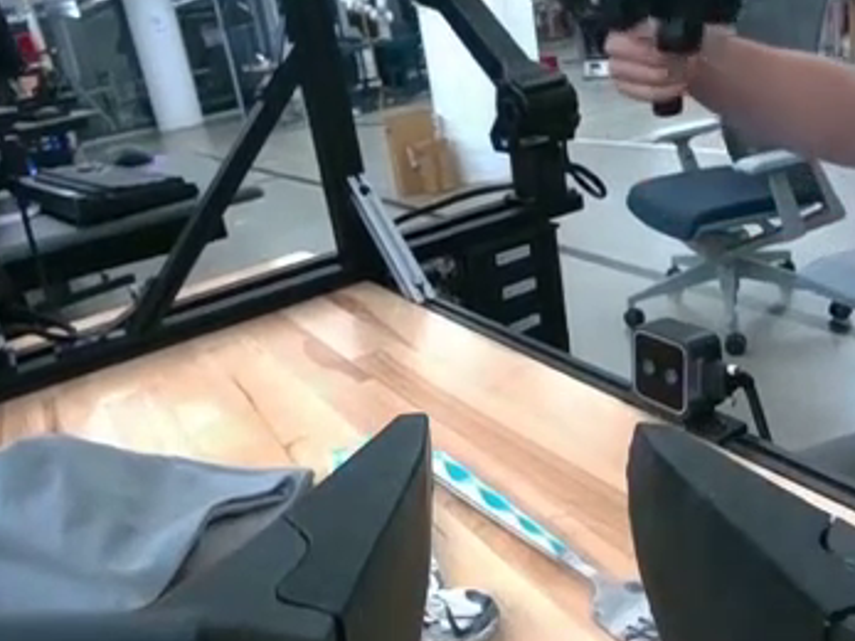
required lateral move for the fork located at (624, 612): right
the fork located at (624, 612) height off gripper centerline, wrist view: down: 0.174m
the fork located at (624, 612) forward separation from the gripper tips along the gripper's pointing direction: 0.170m
